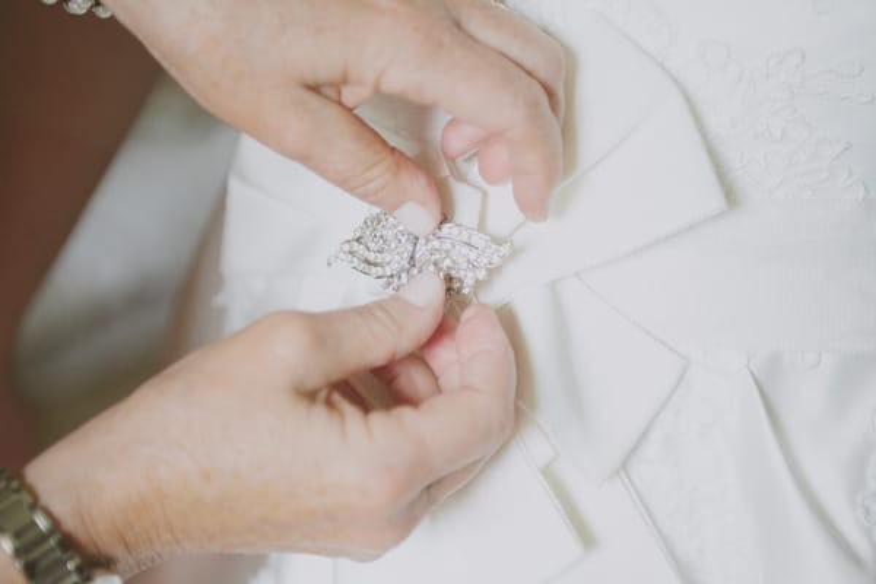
What is the true length of the brooch pin at (421, 253), not its size in pixels? Reply in plain English. It measures roughly 60mm.
